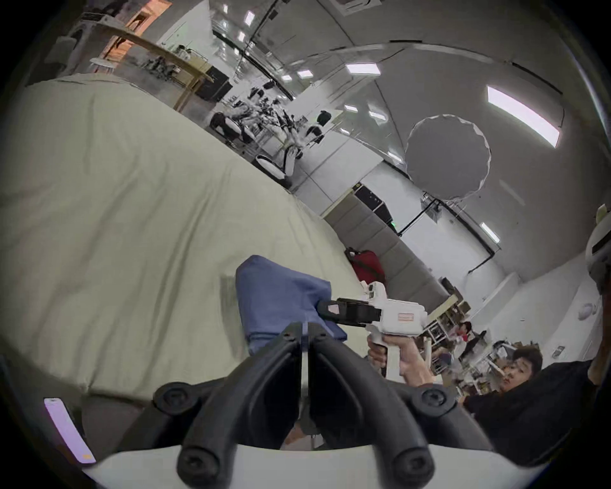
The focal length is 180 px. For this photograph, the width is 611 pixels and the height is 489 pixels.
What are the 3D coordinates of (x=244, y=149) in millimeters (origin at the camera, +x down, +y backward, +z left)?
(-2166, -3576, 1374)

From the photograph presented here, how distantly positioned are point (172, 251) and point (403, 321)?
1.343ft

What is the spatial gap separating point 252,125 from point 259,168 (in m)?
3.037

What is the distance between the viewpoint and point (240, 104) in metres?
2.757

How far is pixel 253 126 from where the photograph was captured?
4.280 meters

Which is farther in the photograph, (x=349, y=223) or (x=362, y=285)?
(x=349, y=223)

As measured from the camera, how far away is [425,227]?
6.008 meters

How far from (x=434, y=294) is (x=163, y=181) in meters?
1.231

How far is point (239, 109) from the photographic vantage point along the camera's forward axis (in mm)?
2782

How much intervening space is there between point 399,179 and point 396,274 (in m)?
7.579

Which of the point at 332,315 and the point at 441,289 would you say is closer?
the point at 332,315

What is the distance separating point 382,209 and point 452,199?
334.4 centimetres

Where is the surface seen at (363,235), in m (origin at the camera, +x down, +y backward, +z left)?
(-0.069, -1.262, -0.418)

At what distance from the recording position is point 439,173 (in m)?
1.206

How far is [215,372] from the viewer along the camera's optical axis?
0.492ft

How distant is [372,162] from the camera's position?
9.294ft

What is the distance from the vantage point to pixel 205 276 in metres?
0.238

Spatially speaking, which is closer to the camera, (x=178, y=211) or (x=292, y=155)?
(x=178, y=211)

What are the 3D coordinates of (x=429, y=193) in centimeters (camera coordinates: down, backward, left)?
(-45.8, -132.3, -110.2)

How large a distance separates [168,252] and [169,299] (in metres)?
0.073

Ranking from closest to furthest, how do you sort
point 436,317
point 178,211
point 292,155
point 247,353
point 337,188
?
point 247,353
point 178,211
point 436,317
point 292,155
point 337,188

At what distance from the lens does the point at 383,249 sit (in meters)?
1.127

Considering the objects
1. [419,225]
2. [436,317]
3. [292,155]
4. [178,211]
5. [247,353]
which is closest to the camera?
[247,353]
